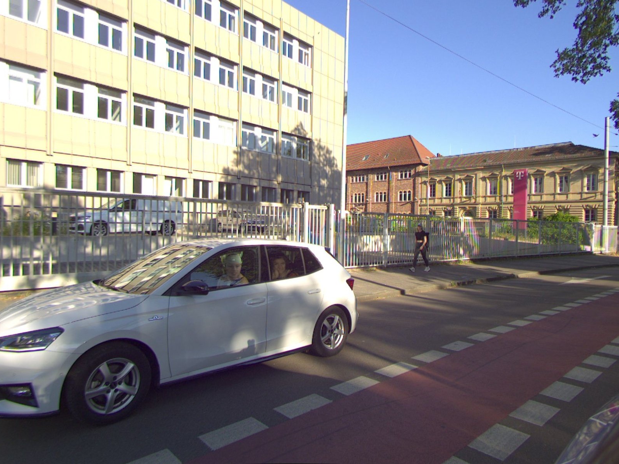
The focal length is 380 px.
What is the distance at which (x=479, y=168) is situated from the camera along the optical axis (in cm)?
5578

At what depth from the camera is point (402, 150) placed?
66310 mm

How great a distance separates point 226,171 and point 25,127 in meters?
13.9

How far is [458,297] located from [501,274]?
5.15m

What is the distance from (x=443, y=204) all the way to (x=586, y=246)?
115 feet

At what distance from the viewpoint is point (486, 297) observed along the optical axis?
9.07m

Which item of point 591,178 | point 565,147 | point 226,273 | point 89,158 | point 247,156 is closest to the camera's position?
point 226,273

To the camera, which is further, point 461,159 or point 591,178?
point 461,159

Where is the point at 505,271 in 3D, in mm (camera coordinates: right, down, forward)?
(6995, 1359, 14039)

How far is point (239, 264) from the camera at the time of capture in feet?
13.6

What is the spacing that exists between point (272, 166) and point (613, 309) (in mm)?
30412

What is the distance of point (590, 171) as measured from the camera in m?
47.6

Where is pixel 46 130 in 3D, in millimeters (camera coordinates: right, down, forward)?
(-15576, -5761, 22001)

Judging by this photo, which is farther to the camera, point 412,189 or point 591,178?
point 412,189

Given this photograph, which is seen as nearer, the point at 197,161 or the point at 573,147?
the point at 197,161

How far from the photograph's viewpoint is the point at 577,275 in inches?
556

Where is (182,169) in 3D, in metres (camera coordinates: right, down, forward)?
(-9.66, -4.57, 28.66)

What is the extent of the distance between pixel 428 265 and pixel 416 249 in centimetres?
77

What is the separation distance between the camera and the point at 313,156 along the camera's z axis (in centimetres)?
3969

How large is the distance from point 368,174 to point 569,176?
1150 inches

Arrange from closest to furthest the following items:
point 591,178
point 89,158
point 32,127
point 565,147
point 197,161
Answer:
point 32,127, point 89,158, point 197,161, point 591,178, point 565,147

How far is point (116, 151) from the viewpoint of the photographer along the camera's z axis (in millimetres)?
24978

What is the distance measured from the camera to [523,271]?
14.2 m
